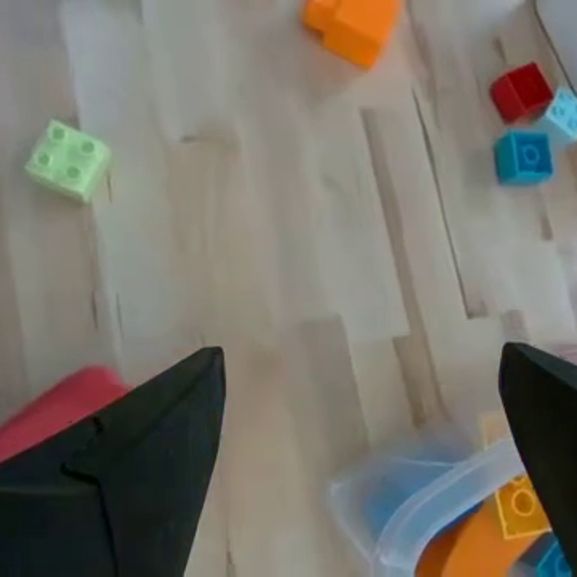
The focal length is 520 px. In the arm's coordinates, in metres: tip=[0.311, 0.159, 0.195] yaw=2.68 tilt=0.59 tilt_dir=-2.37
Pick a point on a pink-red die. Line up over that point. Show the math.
Pink-red die: pixel (42, 420)
Spot straight below the gripper: (267, 382)
Error right in the picture: about -0.097 m
Error up in the picture: about -0.017 m
Picture right, in the arm's axes = (cos(yaw), sin(yaw)) = (cos(2.68), sin(2.68)) = (-0.895, 0.445)
Picture up, in the arm's axes = (-sin(yaw), cos(yaw)) = (-0.445, -0.895)
Move = error right * picture right + error up * picture up = -0.097 * (-0.895, 0.445) + (-0.017) * (-0.445, -0.895) = (0.094, -0.028) m
Target = tip + move = (0.311, 0.159) + (0.094, -0.028) = (0.405, 0.131) m
Length of the move = sqrt(0.094^2 + (-0.028)^2) = 0.098 m
Lined up already (within 0.02 m)? 0.098 >= 0.02, so no
